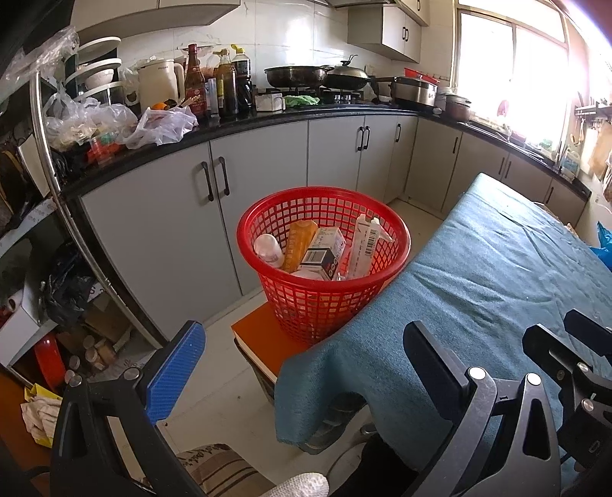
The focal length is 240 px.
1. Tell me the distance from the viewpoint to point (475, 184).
443 millimetres
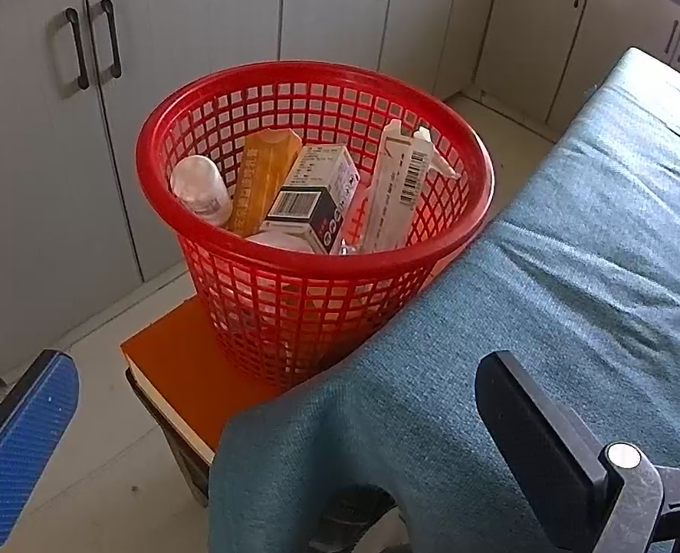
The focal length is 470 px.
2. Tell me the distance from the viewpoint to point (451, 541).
153 millimetres
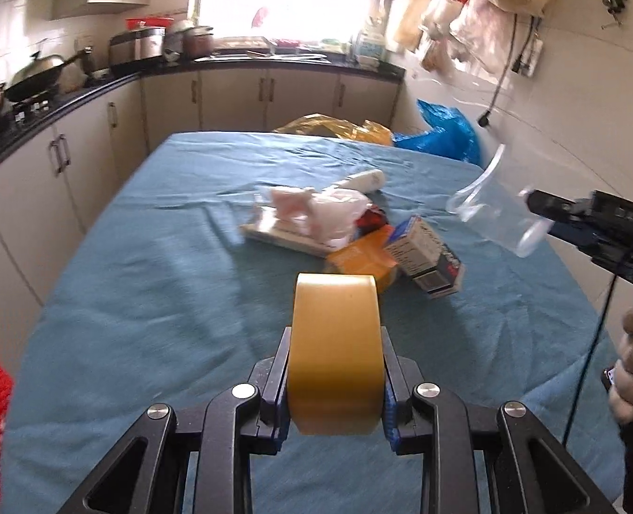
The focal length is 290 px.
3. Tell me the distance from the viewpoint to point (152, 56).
1124 millimetres
